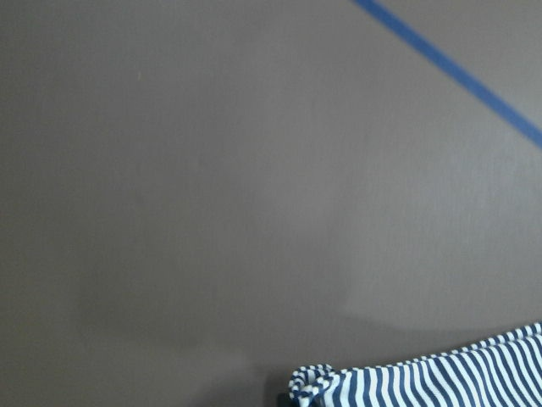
1. Is the surface at (395, 164) nearer the camera than the surface at (23, 227), or is it the reverse?
The surface at (23, 227) is nearer the lens.
2. Is the surface at (218, 363) nearer the camera than the surface at (288, 14), or is it the reverse?
The surface at (218, 363) is nearer the lens.
3. If I'm looking through this camera, how far away is the surface at (218, 191)?
Looks like 18.7 centimetres.
